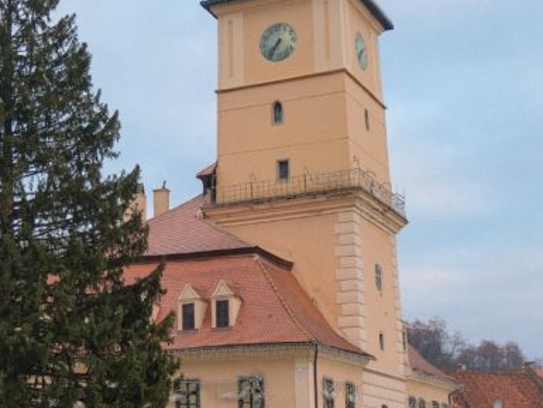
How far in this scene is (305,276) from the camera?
41047 millimetres

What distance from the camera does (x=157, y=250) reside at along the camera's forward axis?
40717 mm

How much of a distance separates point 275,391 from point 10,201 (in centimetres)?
1516

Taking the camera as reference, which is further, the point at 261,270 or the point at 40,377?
the point at 261,270

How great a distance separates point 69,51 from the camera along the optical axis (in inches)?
960

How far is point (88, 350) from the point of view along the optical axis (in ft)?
73.1

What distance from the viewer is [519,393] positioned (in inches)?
3156

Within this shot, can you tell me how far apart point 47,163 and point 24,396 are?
507 centimetres

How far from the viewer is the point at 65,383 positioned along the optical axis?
21.5 m

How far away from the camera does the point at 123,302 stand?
23.3m

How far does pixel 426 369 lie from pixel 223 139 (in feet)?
48.6

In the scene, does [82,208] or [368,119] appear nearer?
[82,208]

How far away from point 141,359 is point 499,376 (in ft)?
207

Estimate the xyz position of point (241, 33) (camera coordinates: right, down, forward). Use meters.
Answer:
(-1.22, -6.98, 44.43)

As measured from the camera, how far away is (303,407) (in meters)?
35.2

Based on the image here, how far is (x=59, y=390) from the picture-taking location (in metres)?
21.2

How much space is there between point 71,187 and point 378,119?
25.3m

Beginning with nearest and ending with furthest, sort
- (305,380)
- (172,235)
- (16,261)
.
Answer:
(16,261), (305,380), (172,235)

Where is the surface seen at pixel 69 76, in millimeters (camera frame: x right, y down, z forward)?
(-4510, -2844, 24045)

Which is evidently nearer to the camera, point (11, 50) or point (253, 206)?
point (11, 50)

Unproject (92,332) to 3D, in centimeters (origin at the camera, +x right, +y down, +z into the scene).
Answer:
(-363, 260, 2187)

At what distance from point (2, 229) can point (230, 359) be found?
48.3 feet

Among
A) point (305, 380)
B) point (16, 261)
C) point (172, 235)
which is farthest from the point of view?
point (172, 235)
